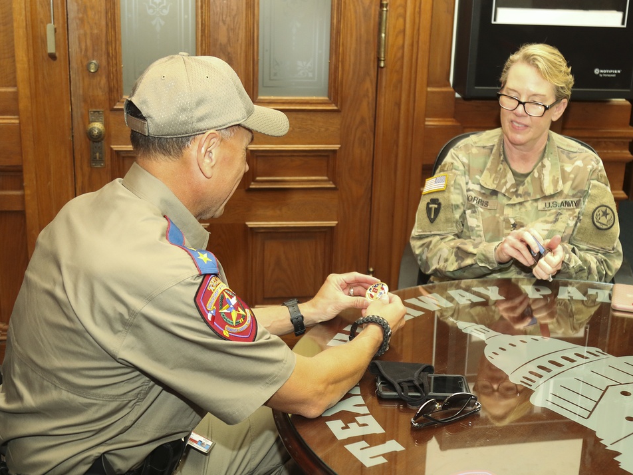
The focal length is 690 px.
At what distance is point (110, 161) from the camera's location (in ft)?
10.0

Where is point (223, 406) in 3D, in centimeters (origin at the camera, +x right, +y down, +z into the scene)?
(-16, 29, 119)

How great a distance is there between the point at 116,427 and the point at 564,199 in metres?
1.74

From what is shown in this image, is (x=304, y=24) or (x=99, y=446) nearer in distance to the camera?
(x=99, y=446)

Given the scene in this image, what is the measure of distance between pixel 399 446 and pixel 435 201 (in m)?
1.34

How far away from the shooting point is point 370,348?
1.44 m

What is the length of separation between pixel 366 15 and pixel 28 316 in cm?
229

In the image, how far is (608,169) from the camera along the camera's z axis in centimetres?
336

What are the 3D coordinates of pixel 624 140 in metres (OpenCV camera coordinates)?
(1.49, -0.47, 3.35)

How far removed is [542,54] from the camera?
2.34 meters

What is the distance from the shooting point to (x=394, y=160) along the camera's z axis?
3258mm

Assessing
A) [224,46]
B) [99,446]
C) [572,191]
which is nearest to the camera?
[99,446]

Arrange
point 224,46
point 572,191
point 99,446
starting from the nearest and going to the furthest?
1. point 99,446
2. point 572,191
3. point 224,46

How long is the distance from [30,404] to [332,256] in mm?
2222

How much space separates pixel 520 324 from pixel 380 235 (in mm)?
1659

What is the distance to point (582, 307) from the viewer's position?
1858 millimetres

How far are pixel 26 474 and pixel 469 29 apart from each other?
248 cm

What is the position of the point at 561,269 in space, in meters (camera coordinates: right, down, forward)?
(0.77, 0.10, 2.17)

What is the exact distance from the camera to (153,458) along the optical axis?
1279mm

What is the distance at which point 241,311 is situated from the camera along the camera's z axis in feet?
4.04

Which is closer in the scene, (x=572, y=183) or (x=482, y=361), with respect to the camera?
(x=482, y=361)

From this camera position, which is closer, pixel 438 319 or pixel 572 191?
pixel 438 319

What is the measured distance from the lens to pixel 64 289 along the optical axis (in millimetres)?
1204
